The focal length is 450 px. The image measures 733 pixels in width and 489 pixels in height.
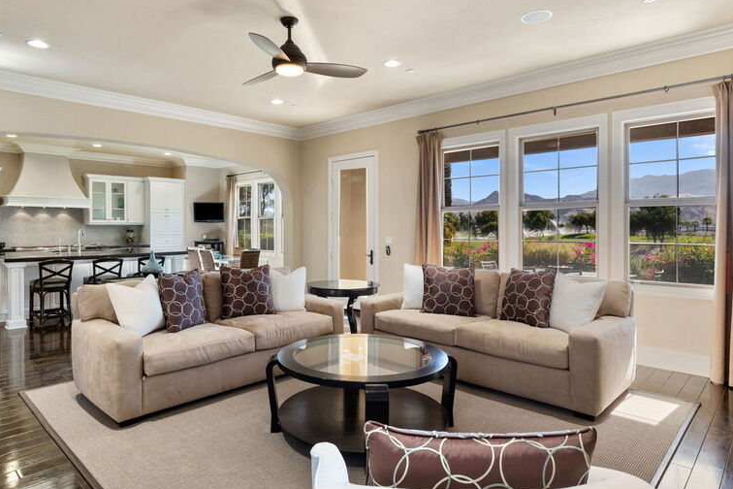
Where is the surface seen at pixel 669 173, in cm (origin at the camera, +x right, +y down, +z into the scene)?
(272, -65, 432)

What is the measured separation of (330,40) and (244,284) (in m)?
2.26

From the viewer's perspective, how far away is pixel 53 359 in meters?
4.32

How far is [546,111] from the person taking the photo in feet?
15.9

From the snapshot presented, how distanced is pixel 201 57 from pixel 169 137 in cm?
196

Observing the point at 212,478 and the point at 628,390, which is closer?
the point at 212,478

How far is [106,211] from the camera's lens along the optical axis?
29.4 feet

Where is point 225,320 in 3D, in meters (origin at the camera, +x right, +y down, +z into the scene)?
(-1.24, 0.66, 3.90)

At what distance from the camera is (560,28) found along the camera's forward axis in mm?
3734

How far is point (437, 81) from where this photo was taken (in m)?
5.00

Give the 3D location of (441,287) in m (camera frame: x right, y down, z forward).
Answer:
(0.69, 0.40, 4.35)

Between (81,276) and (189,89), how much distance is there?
3409 mm

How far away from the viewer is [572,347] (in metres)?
3.25

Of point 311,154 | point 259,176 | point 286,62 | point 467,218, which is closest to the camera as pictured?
point 286,62

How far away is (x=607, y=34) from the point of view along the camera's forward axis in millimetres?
3880

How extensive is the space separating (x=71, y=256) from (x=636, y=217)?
6804 mm

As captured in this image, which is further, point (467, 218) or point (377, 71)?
point (467, 218)

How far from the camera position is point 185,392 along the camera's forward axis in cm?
320

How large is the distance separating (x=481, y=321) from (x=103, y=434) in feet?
9.72

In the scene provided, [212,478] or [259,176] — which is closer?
[212,478]

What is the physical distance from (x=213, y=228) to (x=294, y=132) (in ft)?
13.8

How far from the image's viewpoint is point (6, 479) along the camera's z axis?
2268mm

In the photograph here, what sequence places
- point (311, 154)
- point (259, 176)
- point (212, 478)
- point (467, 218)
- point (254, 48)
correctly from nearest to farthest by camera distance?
point (212, 478) < point (254, 48) < point (467, 218) < point (311, 154) < point (259, 176)
